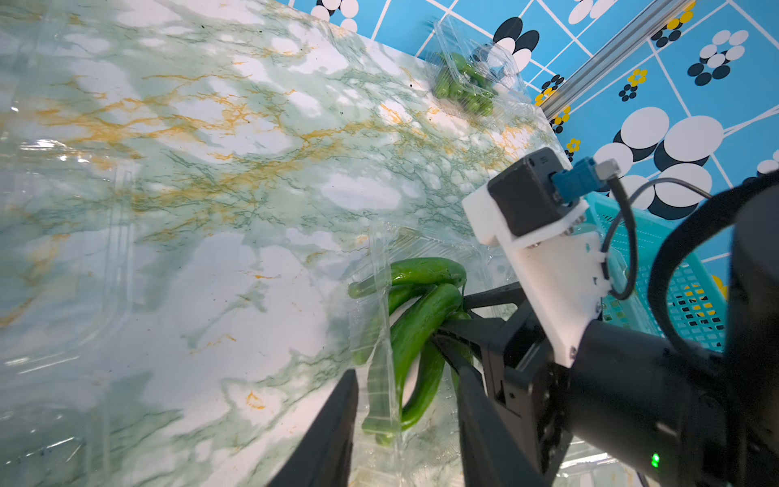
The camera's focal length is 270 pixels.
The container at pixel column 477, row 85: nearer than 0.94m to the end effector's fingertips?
Yes.
